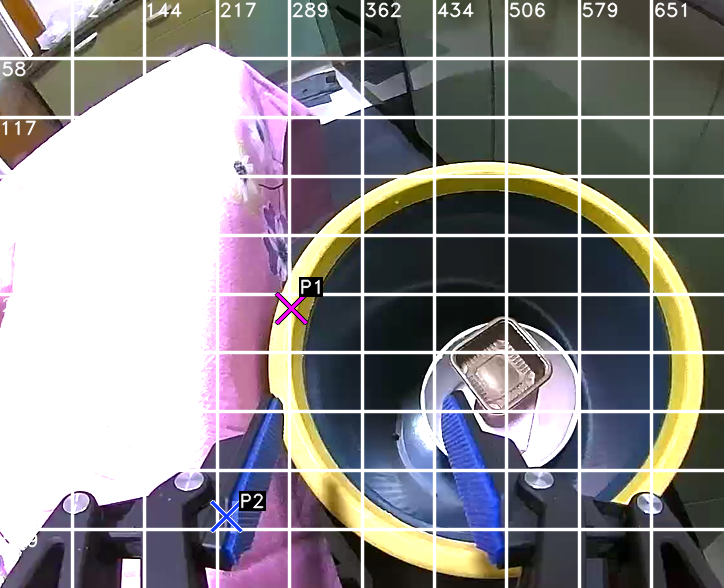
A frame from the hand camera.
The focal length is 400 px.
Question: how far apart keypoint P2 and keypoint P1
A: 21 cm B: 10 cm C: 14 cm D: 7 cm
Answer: C

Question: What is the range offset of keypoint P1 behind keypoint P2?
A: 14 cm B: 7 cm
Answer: A

